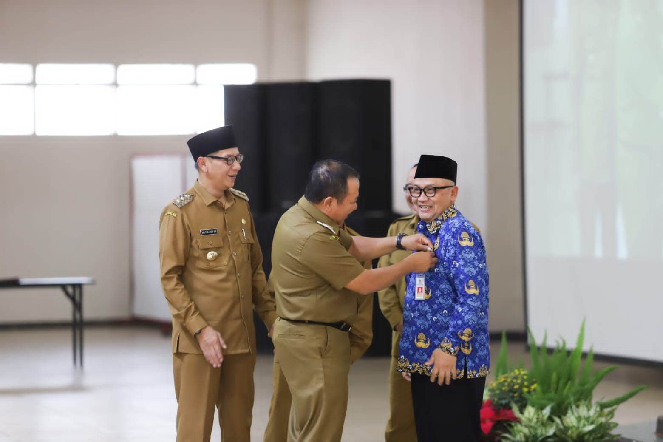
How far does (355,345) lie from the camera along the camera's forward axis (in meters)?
7.08

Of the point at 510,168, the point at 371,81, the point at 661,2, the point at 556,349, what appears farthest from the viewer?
the point at 510,168

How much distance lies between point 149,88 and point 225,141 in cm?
1429

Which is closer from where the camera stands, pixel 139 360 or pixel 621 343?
pixel 621 343

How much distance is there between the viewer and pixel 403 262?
590cm

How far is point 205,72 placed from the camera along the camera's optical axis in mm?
21103

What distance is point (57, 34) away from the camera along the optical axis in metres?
20.4

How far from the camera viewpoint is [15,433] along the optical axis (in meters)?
10.0

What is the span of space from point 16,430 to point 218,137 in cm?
416

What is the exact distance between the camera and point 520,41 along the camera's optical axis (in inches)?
563

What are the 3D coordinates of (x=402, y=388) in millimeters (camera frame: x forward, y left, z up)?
(7933, -363, -857)

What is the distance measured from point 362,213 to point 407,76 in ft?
12.2

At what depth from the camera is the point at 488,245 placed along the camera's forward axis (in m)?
17.2

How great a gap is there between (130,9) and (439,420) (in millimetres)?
15570

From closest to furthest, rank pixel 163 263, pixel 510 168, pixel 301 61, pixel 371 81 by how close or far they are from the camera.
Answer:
pixel 163 263 → pixel 371 81 → pixel 510 168 → pixel 301 61

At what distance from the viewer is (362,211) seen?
1453cm

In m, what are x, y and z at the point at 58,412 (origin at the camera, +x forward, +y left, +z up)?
(11.17, 1.97, -1.38)

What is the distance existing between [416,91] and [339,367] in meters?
11.7

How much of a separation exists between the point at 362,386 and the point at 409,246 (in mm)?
6530

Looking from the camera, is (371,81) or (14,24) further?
(14,24)

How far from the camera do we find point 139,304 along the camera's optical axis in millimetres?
20359

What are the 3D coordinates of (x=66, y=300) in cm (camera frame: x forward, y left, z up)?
(2062, 352, -106)

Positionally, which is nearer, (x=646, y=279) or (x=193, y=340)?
(x=193, y=340)
